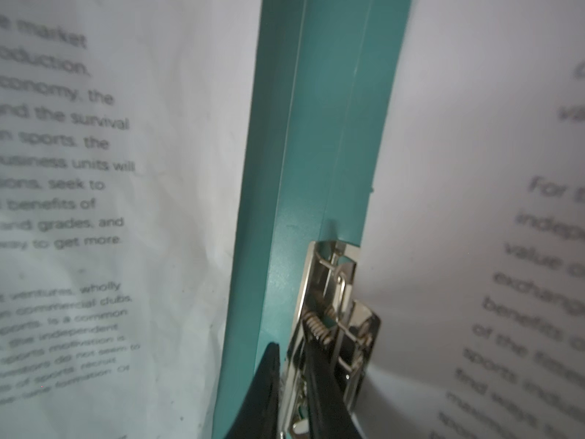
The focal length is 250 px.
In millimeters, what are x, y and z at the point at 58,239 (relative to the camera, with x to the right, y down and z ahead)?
(-84, 7, 88)

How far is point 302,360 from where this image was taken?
88 millimetres

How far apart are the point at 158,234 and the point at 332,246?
0.229ft

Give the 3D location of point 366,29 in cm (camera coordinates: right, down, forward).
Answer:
(2.1, -5.1, 6.9)

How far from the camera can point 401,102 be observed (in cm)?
6.3

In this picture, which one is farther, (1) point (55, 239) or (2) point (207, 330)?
(2) point (207, 330)

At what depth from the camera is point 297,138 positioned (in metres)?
0.088

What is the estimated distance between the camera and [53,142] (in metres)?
0.077

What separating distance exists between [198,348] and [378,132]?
0.435ft

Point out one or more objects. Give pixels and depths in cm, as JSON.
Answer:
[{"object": "metal clip", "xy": [339, 303], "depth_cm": 8.9}]

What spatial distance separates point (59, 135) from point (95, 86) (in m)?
0.019

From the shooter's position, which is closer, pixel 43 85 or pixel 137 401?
pixel 43 85

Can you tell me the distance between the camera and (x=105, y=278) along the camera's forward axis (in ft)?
0.324

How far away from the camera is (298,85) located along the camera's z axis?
8.1 cm

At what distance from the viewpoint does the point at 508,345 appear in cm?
5.6

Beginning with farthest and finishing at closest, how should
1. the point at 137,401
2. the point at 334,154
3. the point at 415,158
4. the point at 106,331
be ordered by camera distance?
the point at 137,401 > the point at 106,331 > the point at 334,154 > the point at 415,158

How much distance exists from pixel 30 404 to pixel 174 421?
0.219 feet

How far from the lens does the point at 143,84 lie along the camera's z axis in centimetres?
7.9
